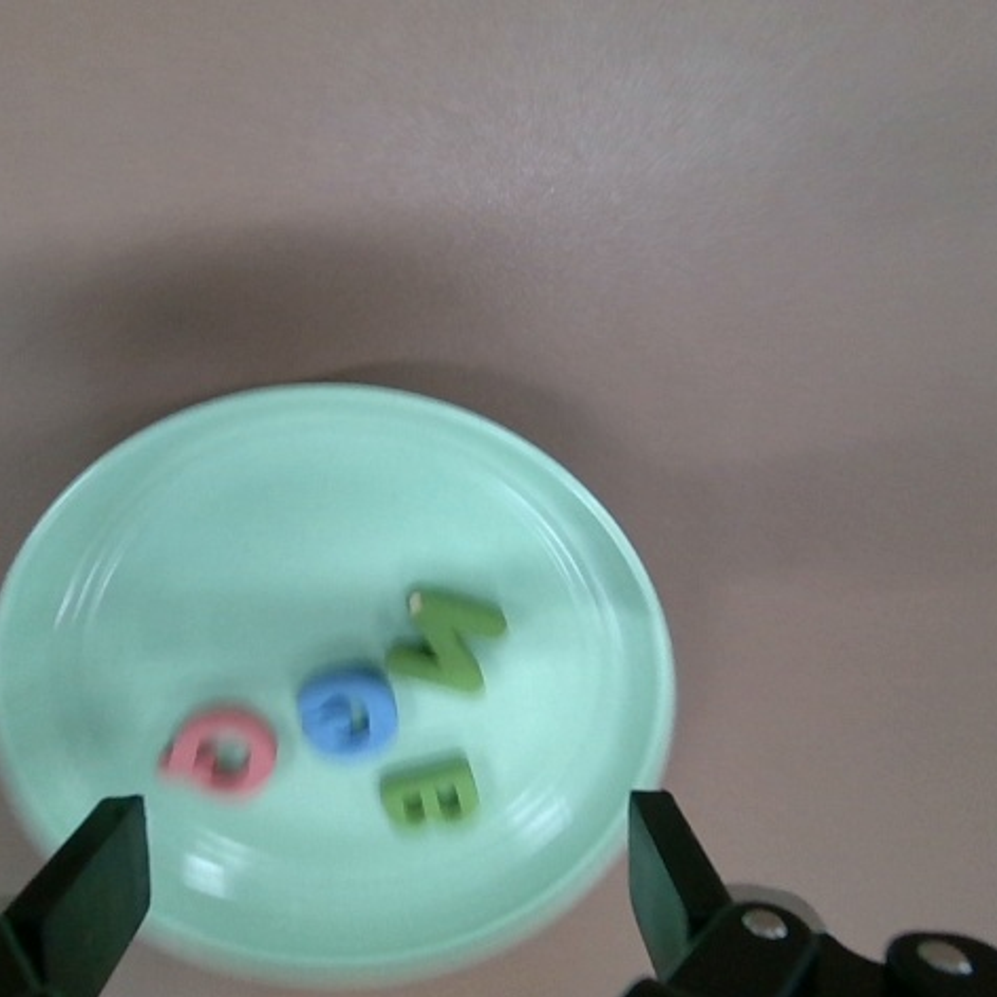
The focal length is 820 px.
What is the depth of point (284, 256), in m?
0.225
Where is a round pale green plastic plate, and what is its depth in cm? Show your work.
Location: (241, 550)
Opposite edges: (82, 477), (586, 891)
Size in the image = √((586 - 82)² + (891 - 477)²) = 652 px
Real size ≈ 19.8 cm
Distance = focal length · real size / size in the image = 820 · 19.8 / 652 = 24.9 cm
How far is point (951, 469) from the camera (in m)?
0.250
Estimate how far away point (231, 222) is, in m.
0.222
